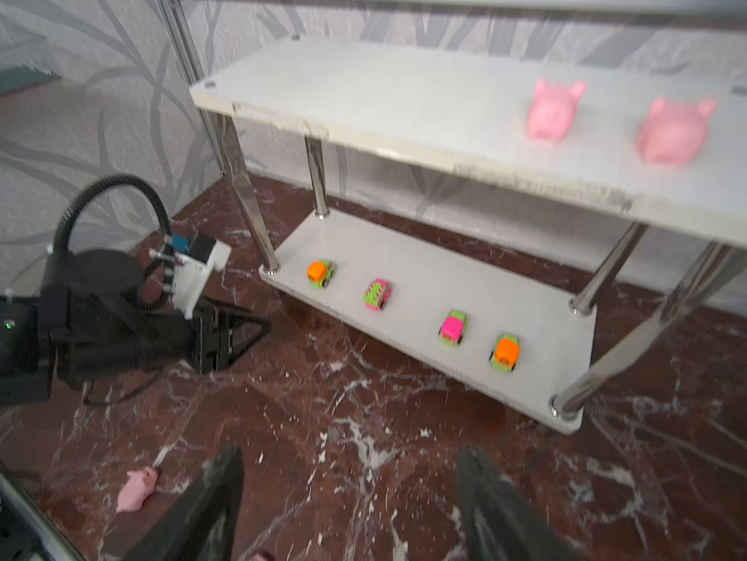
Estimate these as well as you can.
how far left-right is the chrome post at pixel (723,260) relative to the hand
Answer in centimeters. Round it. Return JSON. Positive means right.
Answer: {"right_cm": 24}
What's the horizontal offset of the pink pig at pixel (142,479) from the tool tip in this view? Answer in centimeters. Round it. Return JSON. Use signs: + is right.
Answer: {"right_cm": -25}
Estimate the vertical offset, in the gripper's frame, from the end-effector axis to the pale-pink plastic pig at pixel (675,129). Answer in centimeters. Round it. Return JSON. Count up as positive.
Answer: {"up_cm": 7}
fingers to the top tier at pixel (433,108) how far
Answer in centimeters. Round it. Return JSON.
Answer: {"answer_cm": 28}
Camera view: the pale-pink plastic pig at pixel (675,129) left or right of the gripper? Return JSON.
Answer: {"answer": "right"}
